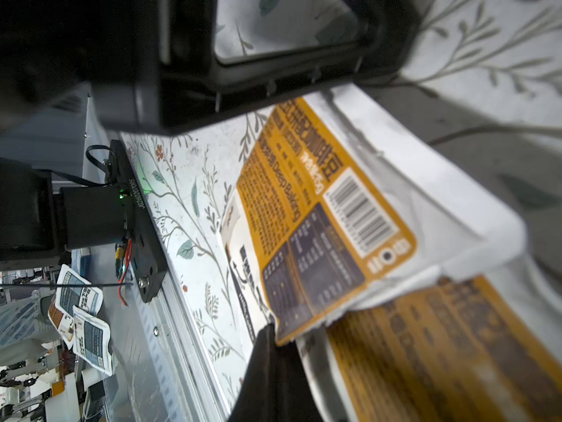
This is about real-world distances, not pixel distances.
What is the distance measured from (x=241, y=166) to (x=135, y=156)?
197 mm

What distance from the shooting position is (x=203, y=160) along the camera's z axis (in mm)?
167

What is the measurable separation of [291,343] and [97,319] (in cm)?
51.6

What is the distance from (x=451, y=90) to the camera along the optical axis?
0.228 ft

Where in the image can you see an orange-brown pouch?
(320,218)

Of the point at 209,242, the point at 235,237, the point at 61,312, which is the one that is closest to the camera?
the point at 235,237

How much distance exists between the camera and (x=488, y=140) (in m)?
0.065

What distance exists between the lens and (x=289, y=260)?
9.3cm

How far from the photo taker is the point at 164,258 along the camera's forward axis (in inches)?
9.09

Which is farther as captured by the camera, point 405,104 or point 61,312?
point 61,312

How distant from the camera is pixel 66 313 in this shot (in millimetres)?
486

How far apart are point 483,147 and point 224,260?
0.462 feet

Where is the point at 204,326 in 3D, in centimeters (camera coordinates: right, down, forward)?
(-6.0, 8.4, 18.6)

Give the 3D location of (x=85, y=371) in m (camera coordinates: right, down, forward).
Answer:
(-0.480, 0.368, 0.579)

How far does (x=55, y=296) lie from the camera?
0.503 metres

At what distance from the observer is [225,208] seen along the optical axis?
0.505 ft

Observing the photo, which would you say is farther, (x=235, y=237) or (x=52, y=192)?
(x=52, y=192)

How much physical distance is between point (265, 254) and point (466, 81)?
0.290 ft
